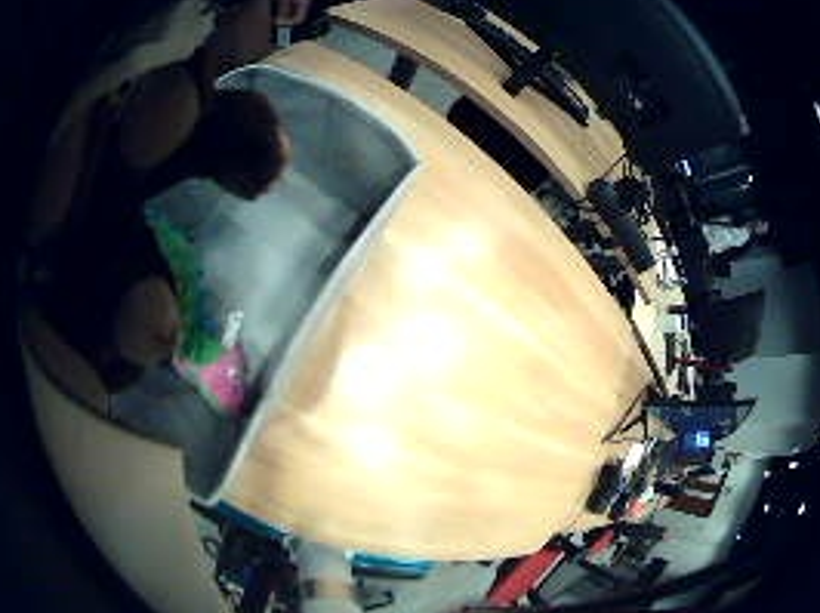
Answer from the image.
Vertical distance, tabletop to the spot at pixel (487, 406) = 0 centimeters
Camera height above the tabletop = 32 centimeters
